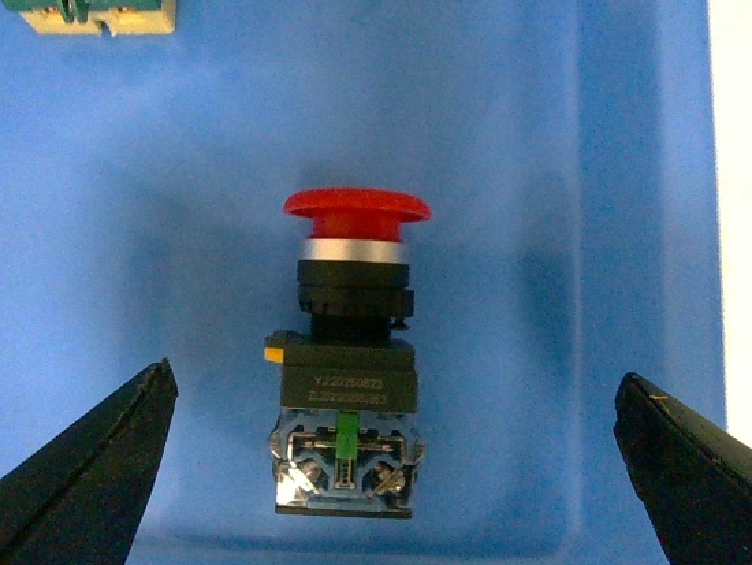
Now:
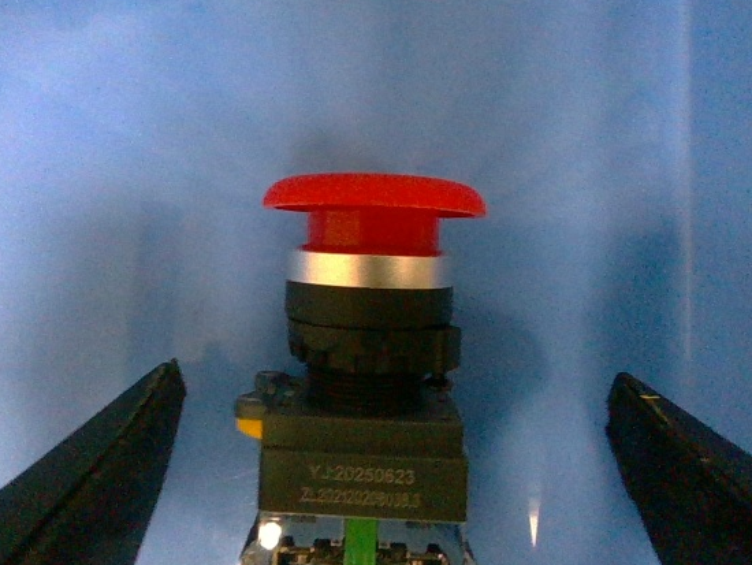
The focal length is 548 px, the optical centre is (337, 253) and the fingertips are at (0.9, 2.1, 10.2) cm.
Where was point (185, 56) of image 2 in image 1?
[221, 108]
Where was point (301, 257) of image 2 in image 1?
[309, 243]
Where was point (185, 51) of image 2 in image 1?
[221, 104]
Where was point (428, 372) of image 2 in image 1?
[393, 317]
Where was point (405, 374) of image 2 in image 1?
[377, 317]
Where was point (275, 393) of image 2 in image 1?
[288, 335]
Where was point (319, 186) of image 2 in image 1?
[321, 196]
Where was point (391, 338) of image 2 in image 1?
[368, 293]
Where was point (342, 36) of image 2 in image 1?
[334, 93]
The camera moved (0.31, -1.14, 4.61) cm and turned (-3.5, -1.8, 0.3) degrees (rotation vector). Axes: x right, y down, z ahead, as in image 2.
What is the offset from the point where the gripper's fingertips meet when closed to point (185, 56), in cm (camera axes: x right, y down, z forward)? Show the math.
Match in image 1: (221, 108)
Lens distortion: small
Without the rotation = (221, 108) rotated by (3.5, 1.8, -0.3) degrees = (236, 73)
Parallax in x = 236 - 185 = 51 px
Pixels from centre = 236 - 337 = -101 px
Depth = (focal length × move right - pixels from centre × move ahead) / parallax = (548 × 0.31 - (-101) × 4.61) / 51 = (169.88 - (-465.61)) / 51 = 635.49 / 51 = 12.5 cm
Right of the camera = (x - centre x) × depth / focal length = (185 - 337) × 12.5 / 548 = -3.5 cm
Down from the camera = (y - centre y) × depth / focal length = (56 - 253) × 12.5 / 548 = -4.5 cm
Offset = (right, down, depth) - fingertips = (-3.5, -4.5, 12.5) - (0.9, 2.1, 10.2) = (-4.4, -6.6, 2.3) cm
Between the fingers? no
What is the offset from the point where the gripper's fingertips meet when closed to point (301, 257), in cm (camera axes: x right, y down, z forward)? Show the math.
Match in image 1: (309, 243)
Lens distortion: small
Without the rotation = (309, 243) rotated by (3.5, 1.8, -0.3) degrees = (326, 210)
Parallax in y = 210 - 257 = -47 px
Pixels from centre = 210 - 253 = -43 px
Depth = (focal length × move down - pixels from centre × move ahead) / parallax = (548 × (-1.14) - (-43) × 4.61) / (-47) = (-624.72 - (-198.23)) / (-47) = -426.49 / (-47) = 9.1 cm
Right of the camera = (x - centre x) × depth / focal length = (301 - 337) × 9.1 / 548 = -0.6 cm
Down from the camera = (y - centre y) × depth / focal length = (257 - 253) × 9.1 / 548 = 0.1 cm
Offset = (right, down, depth) - fingertips = (-0.6, 0.1, 9.1) - (0.9, 2.1, 10.2) = (-1.5, -2.0, -1.1) cm
Between the fingers? no
